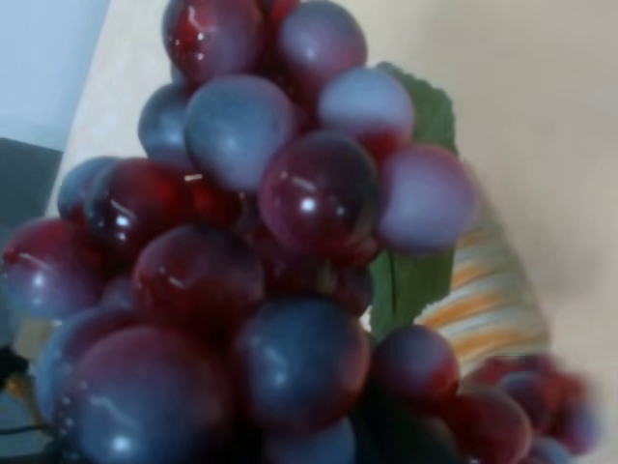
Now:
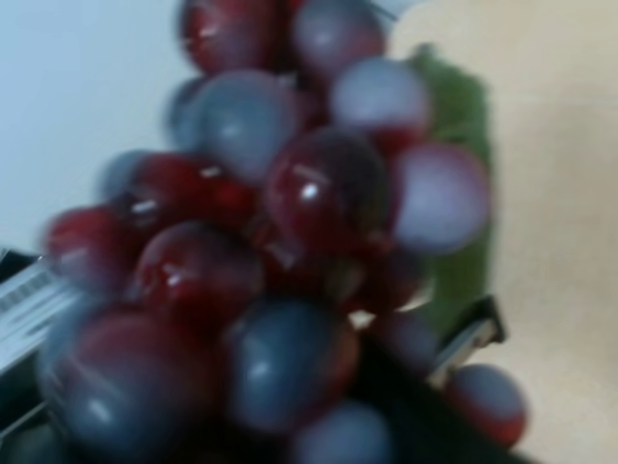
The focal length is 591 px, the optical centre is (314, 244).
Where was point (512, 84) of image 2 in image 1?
out of view
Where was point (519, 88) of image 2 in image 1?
out of view
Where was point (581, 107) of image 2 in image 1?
out of view
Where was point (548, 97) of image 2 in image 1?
out of view
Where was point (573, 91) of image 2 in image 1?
out of view
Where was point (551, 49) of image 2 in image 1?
out of view
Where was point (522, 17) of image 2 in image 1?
out of view
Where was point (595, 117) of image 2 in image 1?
out of view
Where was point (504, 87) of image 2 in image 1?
out of view
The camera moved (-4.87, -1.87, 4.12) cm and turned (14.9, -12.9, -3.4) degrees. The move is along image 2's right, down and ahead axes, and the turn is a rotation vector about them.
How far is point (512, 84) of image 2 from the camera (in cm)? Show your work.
Match in image 1: out of view, so can't triangulate
Depth ≈ 49.0 cm
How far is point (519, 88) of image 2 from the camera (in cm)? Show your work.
Match in image 1: out of view, so can't triangulate
Depth ≈ 48.2 cm
